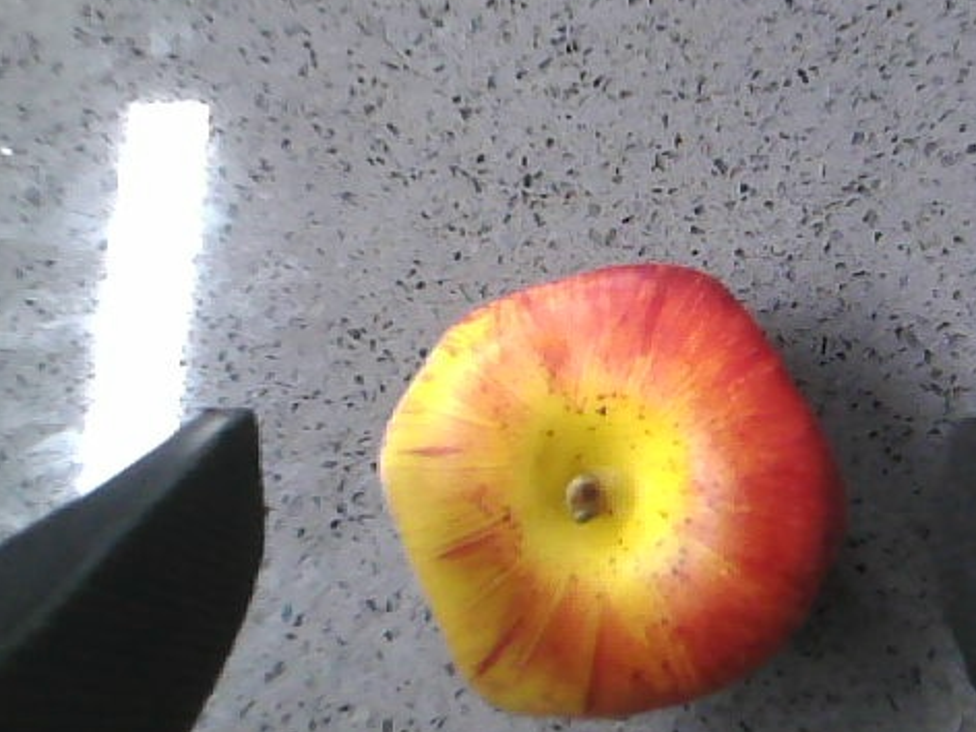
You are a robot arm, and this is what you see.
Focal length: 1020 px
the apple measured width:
2.3 inches
